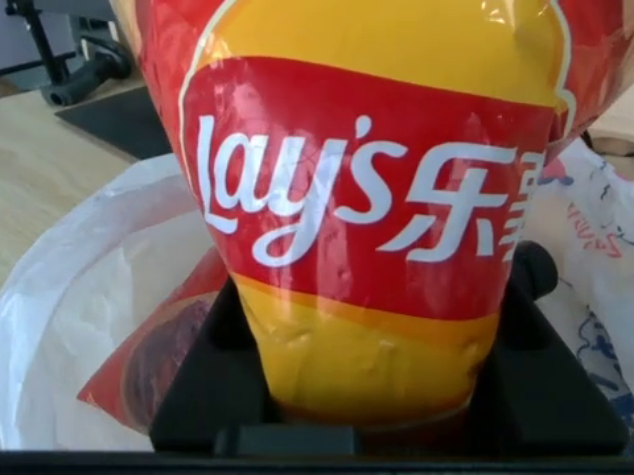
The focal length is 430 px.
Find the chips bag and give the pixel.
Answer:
[371, 224]

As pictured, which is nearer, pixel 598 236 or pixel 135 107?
pixel 598 236

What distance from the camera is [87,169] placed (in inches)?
16.56

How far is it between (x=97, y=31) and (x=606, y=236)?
2.456 ft

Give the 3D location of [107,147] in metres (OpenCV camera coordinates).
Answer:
(-0.221, -0.096, 0.464)

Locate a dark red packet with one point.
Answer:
(156, 363)

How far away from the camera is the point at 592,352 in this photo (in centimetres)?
19.2

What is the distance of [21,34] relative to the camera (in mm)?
899

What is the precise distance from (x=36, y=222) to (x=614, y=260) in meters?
0.39

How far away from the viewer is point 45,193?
1.268 ft

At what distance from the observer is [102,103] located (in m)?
0.56

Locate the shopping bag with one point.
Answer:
(69,330)

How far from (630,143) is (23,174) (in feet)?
1.92

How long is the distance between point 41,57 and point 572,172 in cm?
107.0

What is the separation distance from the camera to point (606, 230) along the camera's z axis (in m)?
0.21

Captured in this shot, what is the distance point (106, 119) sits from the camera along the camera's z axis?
1.673 feet

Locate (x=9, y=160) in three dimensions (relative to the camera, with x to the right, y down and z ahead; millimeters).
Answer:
(-313, -79, 451)

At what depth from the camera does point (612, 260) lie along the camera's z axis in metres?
0.21
